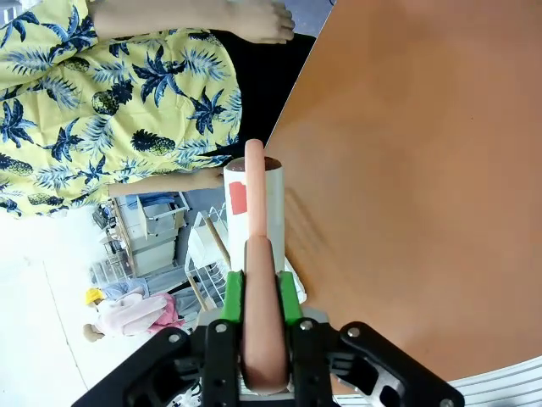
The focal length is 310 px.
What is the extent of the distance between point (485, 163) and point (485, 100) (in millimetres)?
73

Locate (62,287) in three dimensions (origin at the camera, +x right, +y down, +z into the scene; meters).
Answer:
(-3.770, 1.398, 4.490)

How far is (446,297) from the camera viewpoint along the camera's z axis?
1.267 ft

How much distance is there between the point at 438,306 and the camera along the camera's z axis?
0.402 meters

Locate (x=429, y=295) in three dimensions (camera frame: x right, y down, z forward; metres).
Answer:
(0.241, 0.132, 0.413)

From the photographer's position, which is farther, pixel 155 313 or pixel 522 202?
pixel 155 313

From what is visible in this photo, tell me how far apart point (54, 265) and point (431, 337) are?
6.022 m

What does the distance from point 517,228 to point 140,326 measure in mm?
2652

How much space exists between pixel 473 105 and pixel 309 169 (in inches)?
13.21

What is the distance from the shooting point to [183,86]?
0.566 metres

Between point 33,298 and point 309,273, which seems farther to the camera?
point 33,298

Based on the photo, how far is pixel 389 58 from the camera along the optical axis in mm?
353

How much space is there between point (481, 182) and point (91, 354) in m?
5.637

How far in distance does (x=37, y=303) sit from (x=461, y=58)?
6.090 meters

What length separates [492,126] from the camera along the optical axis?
0.272m

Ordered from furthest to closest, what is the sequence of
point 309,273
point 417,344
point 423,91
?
point 309,273, point 417,344, point 423,91

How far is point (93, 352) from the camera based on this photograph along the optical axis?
164.27 inches

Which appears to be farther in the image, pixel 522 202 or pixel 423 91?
pixel 423 91

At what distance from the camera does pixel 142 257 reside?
4.784 meters

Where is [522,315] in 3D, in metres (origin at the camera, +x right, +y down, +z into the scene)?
(0.321, 0.137, 0.281)

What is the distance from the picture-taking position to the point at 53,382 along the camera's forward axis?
139.38 inches

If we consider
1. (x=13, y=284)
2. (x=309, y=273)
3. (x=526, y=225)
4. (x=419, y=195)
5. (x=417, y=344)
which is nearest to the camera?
(x=526, y=225)

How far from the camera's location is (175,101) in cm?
56.9
